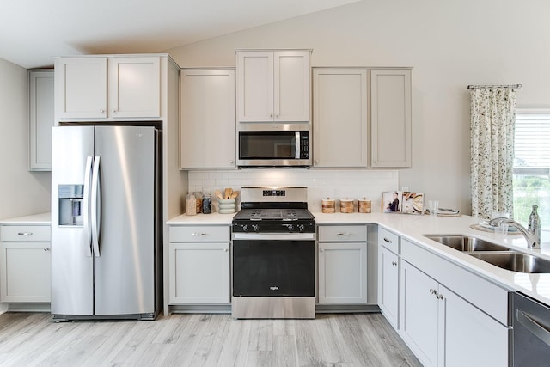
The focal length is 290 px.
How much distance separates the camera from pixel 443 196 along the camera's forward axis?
3.36 metres

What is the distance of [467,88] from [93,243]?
13.6 feet

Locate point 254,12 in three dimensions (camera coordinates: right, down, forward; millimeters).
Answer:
(-210, -1776, 3053)

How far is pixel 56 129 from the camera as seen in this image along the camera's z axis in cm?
260

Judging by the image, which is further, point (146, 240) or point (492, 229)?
point (146, 240)

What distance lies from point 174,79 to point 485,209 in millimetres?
3524

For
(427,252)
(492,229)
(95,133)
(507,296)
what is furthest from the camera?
(95,133)

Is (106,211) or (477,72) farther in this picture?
(477,72)

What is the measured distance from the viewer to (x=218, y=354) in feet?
7.17

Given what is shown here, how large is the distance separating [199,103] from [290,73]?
3.18ft

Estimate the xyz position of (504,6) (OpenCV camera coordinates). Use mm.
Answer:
(2571, -1988, 3301)

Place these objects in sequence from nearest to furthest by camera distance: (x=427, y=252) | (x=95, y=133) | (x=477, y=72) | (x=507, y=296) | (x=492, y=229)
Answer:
1. (x=507, y=296)
2. (x=427, y=252)
3. (x=492, y=229)
4. (x=95, y=133)
5. (x=477, y=72)

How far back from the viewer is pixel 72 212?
2639 millimetres

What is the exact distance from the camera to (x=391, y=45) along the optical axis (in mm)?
3359

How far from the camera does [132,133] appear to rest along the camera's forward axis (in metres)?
2.62

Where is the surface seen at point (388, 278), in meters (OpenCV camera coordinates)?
(0.96, 0.80, 2.49)

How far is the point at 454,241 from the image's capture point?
2061mm

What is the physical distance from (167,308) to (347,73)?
2901 mm

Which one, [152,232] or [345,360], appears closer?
[345,360]

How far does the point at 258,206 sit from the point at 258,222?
2.04ft

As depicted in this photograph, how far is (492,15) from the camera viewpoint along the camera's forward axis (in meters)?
3.31

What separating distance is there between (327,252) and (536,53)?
3.28m

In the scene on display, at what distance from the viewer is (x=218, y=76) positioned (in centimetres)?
302
